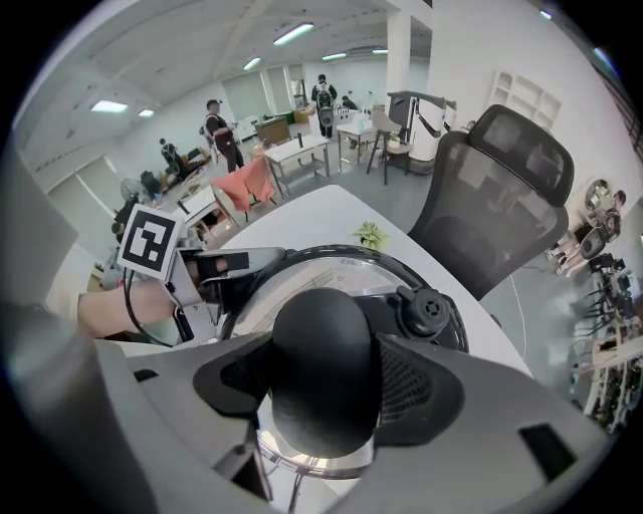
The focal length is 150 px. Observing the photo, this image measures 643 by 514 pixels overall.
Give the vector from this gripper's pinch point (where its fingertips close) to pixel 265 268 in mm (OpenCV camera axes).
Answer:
(-70, -40, 76)

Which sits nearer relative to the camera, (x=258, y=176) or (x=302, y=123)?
(x=258, y=176)

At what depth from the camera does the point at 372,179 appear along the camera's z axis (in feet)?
6.065

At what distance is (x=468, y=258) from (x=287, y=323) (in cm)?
70.9

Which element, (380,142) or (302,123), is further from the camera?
(302,123)

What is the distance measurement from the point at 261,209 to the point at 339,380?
6.897 feet

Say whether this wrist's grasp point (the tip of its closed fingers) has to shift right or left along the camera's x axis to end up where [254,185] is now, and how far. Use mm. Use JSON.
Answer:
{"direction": "left", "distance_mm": 851}

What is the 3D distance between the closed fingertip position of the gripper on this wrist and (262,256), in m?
0.115

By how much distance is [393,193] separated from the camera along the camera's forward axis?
5.476 feet

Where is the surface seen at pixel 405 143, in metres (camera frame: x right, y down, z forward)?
(0.951, -1.397, 1.456)

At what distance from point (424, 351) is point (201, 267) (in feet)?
0.694

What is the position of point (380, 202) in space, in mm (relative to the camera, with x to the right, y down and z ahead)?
(605, -633, 1608)

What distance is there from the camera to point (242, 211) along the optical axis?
1.742 meters

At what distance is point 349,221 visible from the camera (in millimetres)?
466

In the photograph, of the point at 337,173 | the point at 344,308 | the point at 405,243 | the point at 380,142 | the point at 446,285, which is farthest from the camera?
the point at 337,173

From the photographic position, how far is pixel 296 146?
1.553 meters

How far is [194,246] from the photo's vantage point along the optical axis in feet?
0.443

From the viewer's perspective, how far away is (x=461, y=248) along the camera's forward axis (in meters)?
0.489

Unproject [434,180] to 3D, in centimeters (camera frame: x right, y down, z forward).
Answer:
(40.1, -29.1, 45.9)

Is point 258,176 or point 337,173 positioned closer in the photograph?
point 258,176

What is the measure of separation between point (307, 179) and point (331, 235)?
1937 mm

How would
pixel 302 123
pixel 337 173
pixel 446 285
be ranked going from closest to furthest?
pixel 446 285 < pixel 337 173 < pixel 302 123

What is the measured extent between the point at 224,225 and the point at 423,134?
2.754 metres

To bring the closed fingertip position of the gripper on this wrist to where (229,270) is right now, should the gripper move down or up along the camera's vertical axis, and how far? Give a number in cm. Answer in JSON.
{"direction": "up", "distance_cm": 3.9}

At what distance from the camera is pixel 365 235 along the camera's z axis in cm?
37.0

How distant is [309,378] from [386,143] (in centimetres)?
198.3

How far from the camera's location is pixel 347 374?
0.082 meters
